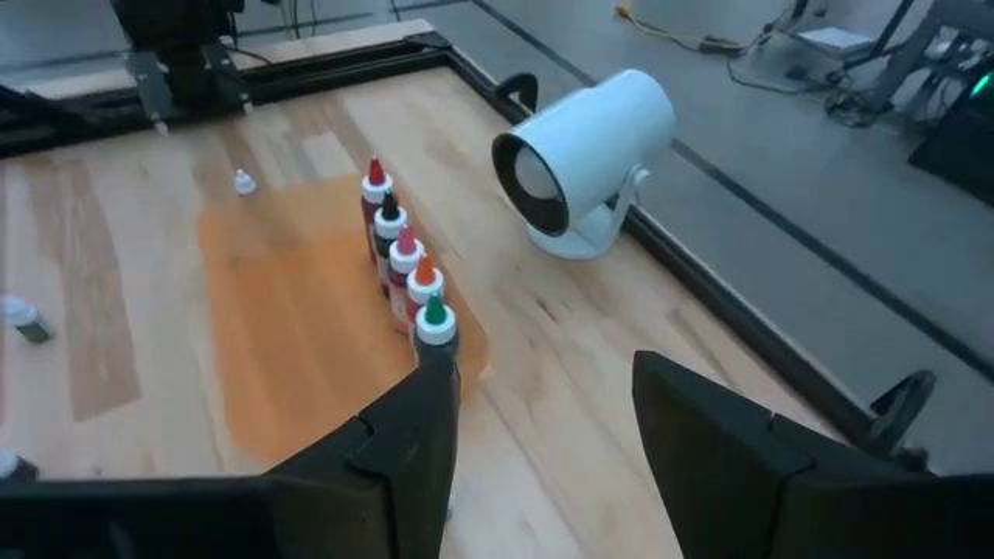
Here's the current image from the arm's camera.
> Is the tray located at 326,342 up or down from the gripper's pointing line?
Down
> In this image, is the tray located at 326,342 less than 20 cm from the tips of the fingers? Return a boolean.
False
